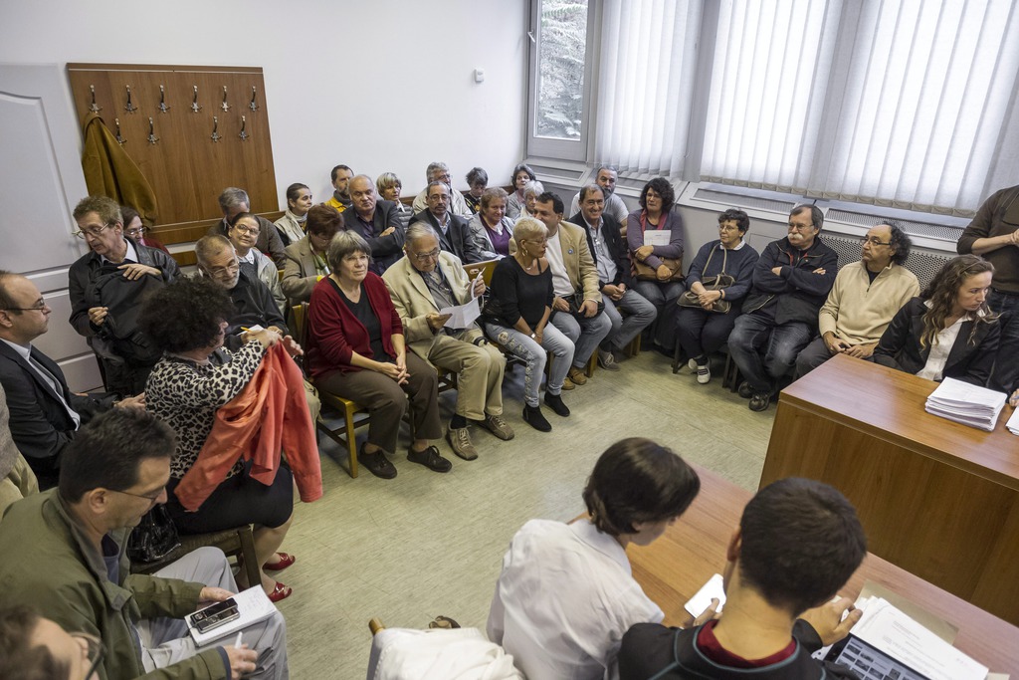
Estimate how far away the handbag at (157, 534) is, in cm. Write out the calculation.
Edges: (156, 504), (156, 562)
Real size ~ 18.0 cm
Size in the image = 562 - 504 = 58 px
Focal length ~ 590 px
Depth = focal length * real size / size in the image = 590 * 18.0 / 58 = 183.1 cm
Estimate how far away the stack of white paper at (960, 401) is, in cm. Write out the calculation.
Edges: (929, 395), (999, 416)
Real size ~ 28.2 cm
Size in the image = sqrt((999 - 929)**2 + (416 - 395)**2) = 73 px
Depth = focal length * real size / size in the image = 590 * 28.2 / 73 = 227.9 cm
